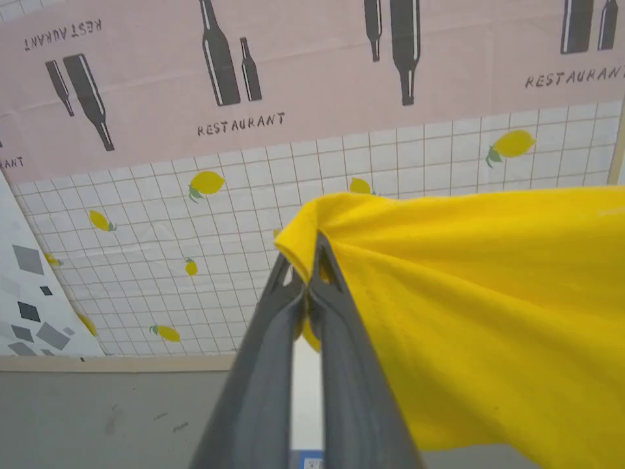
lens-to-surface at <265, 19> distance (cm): 51
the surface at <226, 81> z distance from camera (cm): 56
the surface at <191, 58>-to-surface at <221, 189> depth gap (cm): 11
